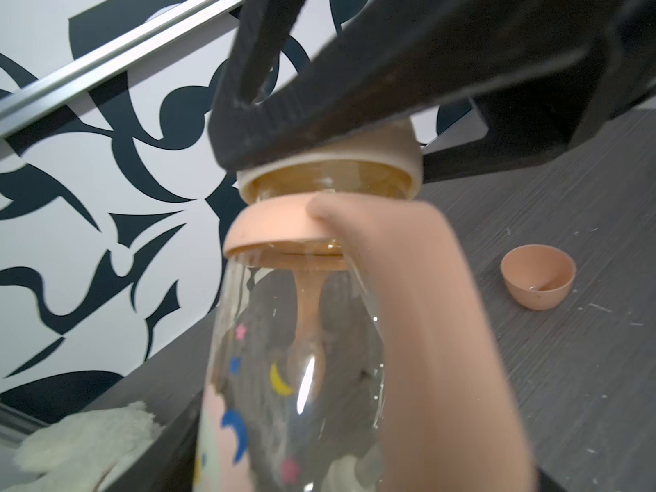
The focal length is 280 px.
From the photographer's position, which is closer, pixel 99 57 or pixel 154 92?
pixel 99 57

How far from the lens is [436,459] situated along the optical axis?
0.142ft

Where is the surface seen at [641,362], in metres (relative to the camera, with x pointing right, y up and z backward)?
(0.270, -0.094, -0.240)

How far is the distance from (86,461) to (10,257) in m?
0.322

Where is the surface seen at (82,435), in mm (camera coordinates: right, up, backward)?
(-292, -210, -332)

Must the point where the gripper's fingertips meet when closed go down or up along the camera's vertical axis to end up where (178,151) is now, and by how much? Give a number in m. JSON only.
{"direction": "up", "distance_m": 0.203}

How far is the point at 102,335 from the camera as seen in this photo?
1.674ft

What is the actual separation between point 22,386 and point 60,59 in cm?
50.1

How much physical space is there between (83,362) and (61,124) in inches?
15.32

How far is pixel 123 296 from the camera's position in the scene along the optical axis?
0.508 m

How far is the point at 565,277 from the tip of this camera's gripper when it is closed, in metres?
0.298

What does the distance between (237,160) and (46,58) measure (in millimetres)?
517

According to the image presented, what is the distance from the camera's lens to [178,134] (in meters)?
0.467

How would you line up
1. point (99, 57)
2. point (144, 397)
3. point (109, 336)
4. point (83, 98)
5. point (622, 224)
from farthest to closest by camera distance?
point (109, 336) → point (144, 397) → point (83, 98) → point (99, 57) → point (622, 224)

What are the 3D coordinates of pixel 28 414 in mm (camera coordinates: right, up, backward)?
(-529, -278, -492)

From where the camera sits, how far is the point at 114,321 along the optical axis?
0.513m

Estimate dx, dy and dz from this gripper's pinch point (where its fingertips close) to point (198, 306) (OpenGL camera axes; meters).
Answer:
(-0.271, -0.070, -0.481)

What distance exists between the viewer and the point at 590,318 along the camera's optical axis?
278mm

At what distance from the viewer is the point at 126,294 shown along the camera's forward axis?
1.671 feet

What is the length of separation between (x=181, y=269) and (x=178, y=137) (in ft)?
0.765

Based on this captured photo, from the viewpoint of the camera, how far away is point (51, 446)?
0.317m

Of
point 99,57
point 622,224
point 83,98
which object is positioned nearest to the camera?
point 622,224

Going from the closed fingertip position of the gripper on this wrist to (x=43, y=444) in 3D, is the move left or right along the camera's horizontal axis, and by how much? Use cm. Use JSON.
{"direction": "left", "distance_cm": 32.5}

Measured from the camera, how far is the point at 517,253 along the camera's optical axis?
30.6 cm

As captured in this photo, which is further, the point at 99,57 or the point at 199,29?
the point at 199,29

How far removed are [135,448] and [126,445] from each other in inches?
0.48

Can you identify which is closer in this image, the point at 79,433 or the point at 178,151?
the point at 79,433
